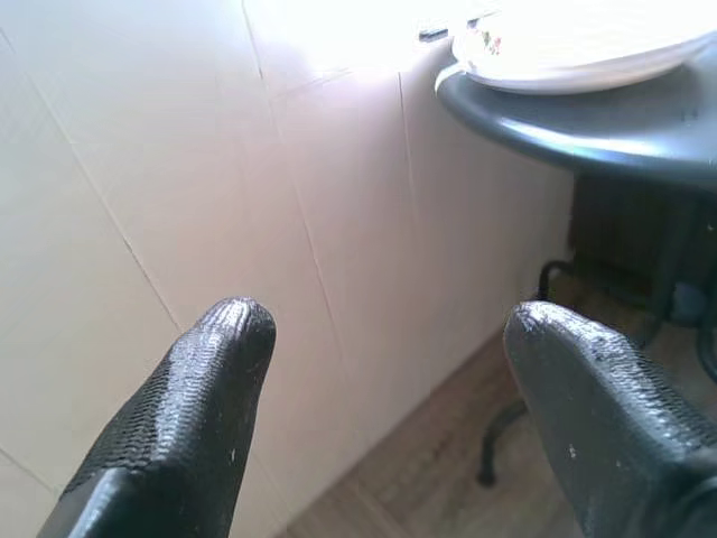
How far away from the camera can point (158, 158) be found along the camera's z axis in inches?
18.11

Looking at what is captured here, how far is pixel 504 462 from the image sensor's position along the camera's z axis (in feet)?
2.79

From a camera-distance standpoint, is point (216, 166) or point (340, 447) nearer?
point (216, 166)

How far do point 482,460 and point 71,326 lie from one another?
0.69 meters

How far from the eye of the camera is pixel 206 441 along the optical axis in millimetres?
63

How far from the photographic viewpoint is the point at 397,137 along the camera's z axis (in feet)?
2.12

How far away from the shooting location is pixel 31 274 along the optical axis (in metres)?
0.43

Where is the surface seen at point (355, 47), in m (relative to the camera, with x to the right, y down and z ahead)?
(-0.006, -0.272, 0.554)

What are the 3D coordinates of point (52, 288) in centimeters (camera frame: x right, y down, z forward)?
(-30.7, 1.9, 44.7)

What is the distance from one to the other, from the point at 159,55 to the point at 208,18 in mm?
61

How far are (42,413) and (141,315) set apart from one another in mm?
144

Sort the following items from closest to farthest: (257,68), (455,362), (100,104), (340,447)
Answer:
(100,104), (257,68), (340,447), (455,362)

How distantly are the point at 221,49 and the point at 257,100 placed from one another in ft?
0.20

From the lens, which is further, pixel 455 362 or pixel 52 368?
pixel 455 362

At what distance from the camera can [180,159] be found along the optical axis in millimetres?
473

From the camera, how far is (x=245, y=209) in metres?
0.54

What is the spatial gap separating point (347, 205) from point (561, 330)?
0.56 m

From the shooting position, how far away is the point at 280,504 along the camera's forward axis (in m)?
0.81

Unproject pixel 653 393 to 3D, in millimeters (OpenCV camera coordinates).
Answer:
(42, 18, 64)

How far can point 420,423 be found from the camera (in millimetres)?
925

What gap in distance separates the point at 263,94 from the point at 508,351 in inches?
18.61

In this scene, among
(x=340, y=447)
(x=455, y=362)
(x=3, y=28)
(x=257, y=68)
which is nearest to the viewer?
(x=3, y=28)

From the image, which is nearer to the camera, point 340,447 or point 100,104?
point 100,104
